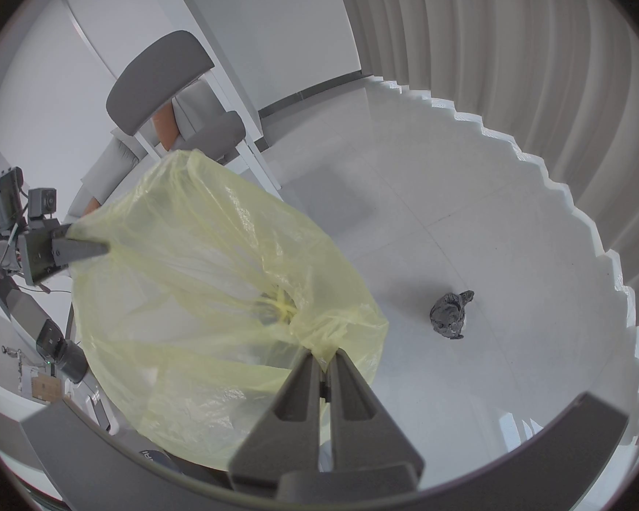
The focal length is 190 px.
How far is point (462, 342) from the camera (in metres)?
0.40

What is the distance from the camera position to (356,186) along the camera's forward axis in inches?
29.91

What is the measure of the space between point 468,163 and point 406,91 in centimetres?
98.2

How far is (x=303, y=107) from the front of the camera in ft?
4.57

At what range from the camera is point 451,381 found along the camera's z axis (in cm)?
36.6

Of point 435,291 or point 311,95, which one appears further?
point 311,95

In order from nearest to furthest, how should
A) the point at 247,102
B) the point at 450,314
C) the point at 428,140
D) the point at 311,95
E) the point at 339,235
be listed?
the point at 450,314 → the point at 339,235 → the point at 428,140 → the point at 247,102 → the point at 311,95

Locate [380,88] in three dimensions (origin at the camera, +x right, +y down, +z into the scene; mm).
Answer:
(506, -1397, 1220)

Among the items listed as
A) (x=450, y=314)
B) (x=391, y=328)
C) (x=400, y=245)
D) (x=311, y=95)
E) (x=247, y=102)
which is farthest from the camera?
(x=311, y=95)

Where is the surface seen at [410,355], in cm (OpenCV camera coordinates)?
(23.8, 26.4, 43.4)

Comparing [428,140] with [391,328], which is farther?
[428,140]

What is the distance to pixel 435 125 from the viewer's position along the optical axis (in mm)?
809

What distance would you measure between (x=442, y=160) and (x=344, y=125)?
661mm

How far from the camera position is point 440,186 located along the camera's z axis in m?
0.63

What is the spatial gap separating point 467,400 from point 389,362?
0.786ft

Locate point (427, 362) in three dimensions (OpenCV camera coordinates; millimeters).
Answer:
(278, 277, 411)

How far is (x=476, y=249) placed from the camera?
488 millimetres

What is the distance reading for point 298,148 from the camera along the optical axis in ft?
3.45

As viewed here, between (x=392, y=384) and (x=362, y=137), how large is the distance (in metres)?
1.10

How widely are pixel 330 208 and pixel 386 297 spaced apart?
41.1 cm

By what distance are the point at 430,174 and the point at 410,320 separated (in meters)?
0.59

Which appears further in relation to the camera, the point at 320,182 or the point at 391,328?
the point at 320,182

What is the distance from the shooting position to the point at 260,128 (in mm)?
1143
